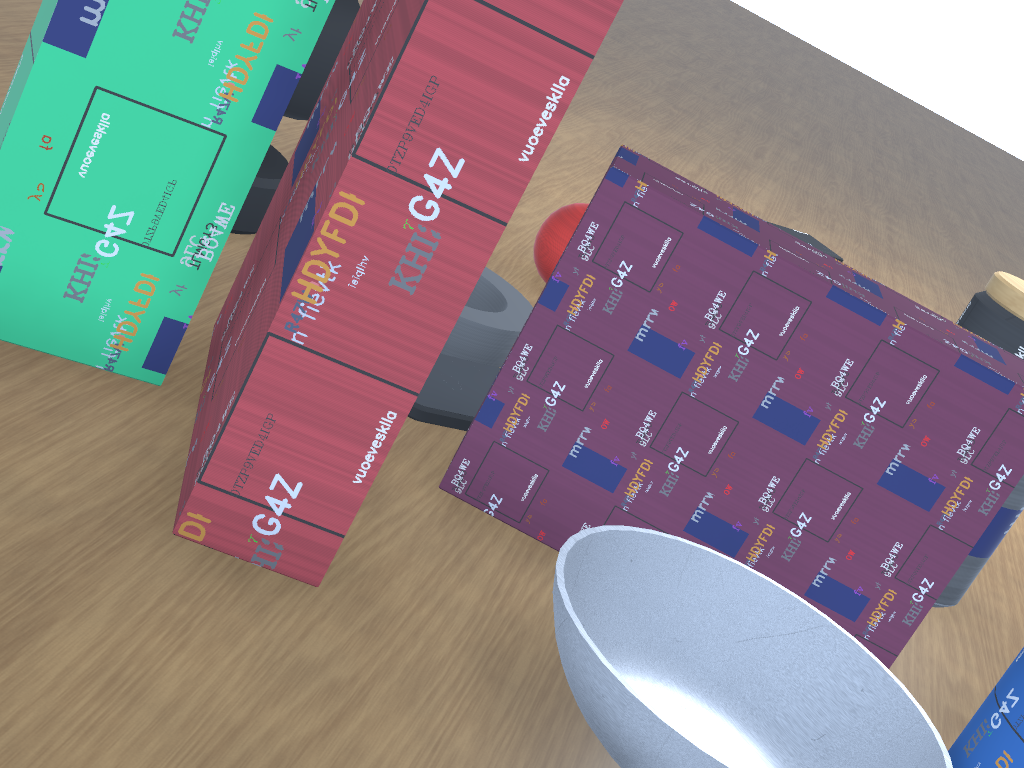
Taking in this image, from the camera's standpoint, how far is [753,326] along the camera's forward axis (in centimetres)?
63.1

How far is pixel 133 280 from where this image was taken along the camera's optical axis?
0.604m

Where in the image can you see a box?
(747, 408)

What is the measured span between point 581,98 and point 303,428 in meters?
1.340

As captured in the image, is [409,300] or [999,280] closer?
[409,300]

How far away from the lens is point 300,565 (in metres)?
0.545

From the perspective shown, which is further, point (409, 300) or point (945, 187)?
point (945, 187)

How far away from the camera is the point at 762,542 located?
2.162 ft

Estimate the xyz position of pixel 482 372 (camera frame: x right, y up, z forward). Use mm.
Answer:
(-16, 6, 803)

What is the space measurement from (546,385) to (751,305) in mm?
93

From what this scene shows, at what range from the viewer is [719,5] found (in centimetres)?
457.8

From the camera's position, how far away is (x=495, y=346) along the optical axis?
0.833 m

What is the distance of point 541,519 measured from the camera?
670 millimetres

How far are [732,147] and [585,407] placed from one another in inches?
57.53

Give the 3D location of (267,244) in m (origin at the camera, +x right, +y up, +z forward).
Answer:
(-0.100, 0.057, 0.625)

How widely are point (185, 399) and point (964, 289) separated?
4.853ft

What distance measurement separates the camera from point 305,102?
2.723 ft

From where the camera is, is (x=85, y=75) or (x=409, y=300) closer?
(x=409, y=300)
